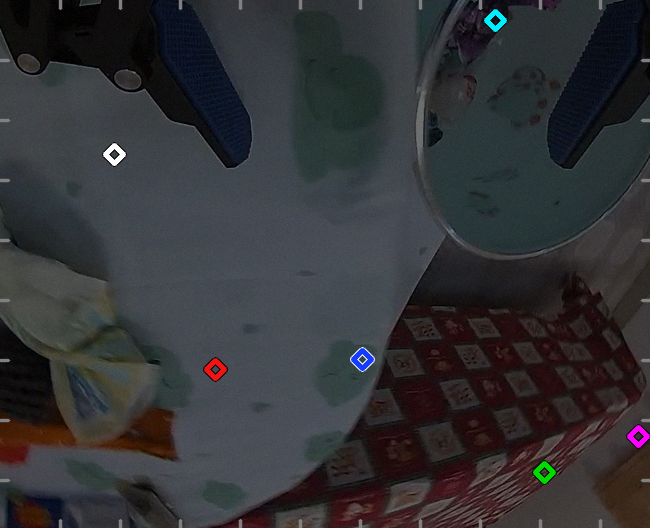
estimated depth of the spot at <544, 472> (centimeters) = 96.5
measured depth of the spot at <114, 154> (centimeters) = 13.2
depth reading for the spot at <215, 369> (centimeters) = 22.9
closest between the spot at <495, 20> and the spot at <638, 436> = spot at <495, 20>
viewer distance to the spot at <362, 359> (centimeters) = 25.1
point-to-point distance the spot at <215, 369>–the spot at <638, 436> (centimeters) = 229.6
